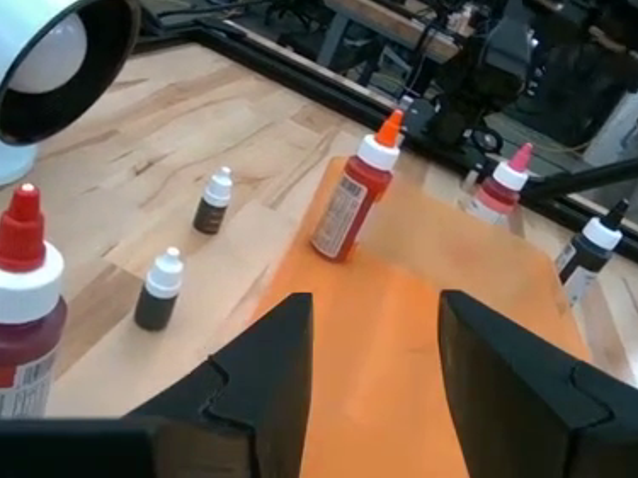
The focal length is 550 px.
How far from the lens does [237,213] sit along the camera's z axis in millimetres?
433

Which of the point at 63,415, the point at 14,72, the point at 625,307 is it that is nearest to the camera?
the point at 63,415

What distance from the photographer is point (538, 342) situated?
0.080 meters

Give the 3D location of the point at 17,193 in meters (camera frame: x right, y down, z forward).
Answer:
(-0.085, -0.013, 0.156)

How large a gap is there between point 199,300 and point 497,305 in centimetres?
26.2

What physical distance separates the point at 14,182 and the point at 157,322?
14.9 centimetres

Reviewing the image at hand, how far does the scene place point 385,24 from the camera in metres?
2.119

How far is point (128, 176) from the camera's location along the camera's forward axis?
1.362 ft

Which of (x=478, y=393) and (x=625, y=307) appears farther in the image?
(x=625, y=307)

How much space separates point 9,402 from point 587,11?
48.3 cm

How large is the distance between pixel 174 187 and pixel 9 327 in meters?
0.269

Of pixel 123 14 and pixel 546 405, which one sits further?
pixel 123 14

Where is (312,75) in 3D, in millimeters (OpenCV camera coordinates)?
(-10, -240, 803)

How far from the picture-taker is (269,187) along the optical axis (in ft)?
1.608

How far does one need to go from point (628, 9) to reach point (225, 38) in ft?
1.746

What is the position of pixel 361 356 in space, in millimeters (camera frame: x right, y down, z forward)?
(27, 74, 350)

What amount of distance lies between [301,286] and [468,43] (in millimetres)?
433

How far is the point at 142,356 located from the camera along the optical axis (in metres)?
0.284

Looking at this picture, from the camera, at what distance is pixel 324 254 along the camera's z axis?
1.412 feet

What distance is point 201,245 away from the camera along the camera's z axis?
14.94 inches

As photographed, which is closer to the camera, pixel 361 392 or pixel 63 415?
pixel 63 415

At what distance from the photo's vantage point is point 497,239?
17.18 inches

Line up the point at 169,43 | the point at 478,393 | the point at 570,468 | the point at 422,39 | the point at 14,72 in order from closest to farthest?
the point at 570,468 → the point at 478,393 → the point at 14,72 → the point at 169,43 → the point at 422,39
